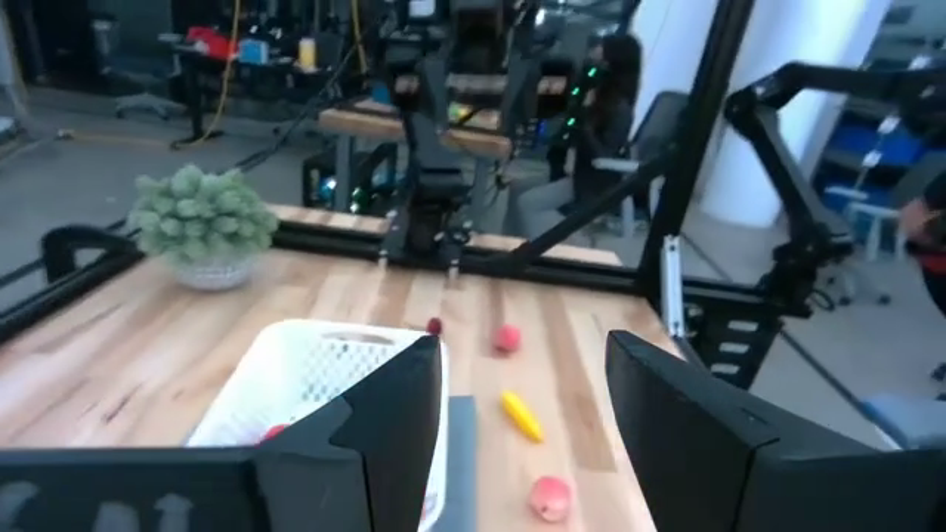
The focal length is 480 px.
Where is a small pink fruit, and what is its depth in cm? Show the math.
Position in the image: (550, 497)
Edge pixels: (531, 494), (571, 504)
Size in pixels = sqrt((571 - 531)^2 + (504 - 494)^2) = 41 px
Actual size ≈ 3.1 cm
Distance = focal length * actual size / size in pixels = 480 * 3.1 / 41 = 36.3 cm
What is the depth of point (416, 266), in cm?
73.2
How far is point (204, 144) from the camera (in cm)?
437.5
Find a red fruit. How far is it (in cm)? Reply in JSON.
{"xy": [507, 340], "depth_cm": 56.3}
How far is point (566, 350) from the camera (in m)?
0.590
